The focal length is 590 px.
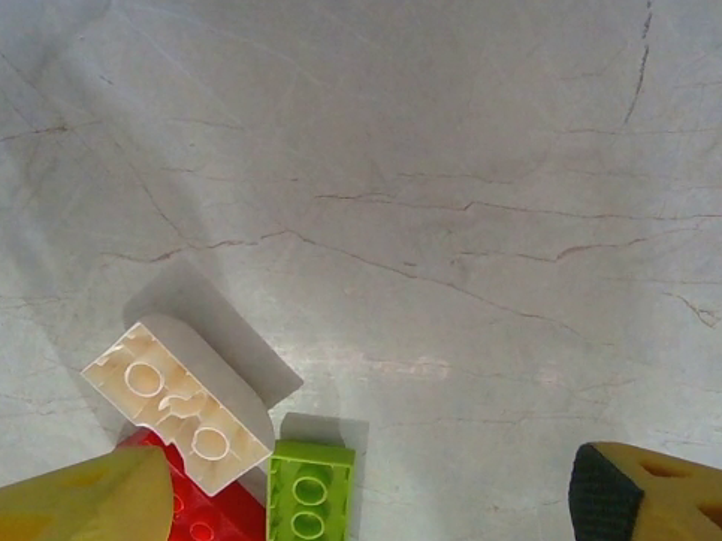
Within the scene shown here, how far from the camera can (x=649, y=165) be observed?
18.2 cm

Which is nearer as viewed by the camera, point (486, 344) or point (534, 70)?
point (534, 70)

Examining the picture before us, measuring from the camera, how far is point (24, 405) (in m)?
0.235

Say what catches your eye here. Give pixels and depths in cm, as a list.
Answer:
- red lego (208,528): 21.6 cm
- cream lego (183,404): 20.3 cm
- green lego (307,511): 22.3 cm

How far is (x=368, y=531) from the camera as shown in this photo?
0.788ft

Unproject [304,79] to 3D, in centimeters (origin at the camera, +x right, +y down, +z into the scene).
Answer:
(-1.8, -6.0, 18.3)

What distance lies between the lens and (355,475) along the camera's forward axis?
0.232m

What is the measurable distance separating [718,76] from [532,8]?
0.059 m

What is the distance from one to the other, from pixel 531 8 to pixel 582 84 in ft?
0.090

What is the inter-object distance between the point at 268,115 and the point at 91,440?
150 millimetres

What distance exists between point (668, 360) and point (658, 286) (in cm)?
2.9

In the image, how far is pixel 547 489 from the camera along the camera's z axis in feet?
0.740

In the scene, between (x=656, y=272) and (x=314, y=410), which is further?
(x=314, y=410)

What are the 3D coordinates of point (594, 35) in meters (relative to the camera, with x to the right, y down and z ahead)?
(0.069, -0.070, 0.171)

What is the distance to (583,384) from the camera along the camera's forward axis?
20.9cm

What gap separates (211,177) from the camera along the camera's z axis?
196mm

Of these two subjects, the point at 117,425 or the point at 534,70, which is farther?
the point at 117,425

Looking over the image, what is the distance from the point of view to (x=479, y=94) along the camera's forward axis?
0.180 m
